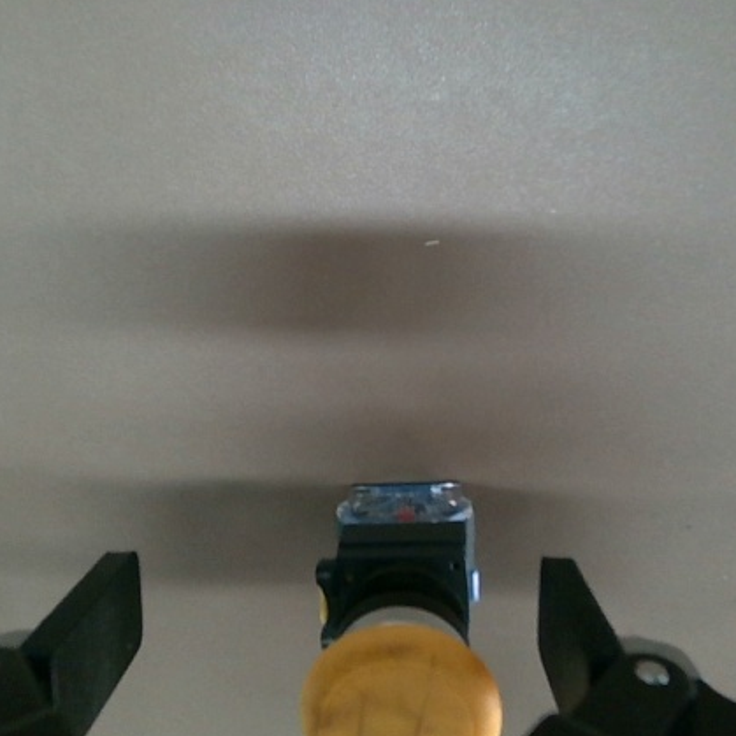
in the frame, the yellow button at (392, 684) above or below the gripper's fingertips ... below
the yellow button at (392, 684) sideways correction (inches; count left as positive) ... -0.4
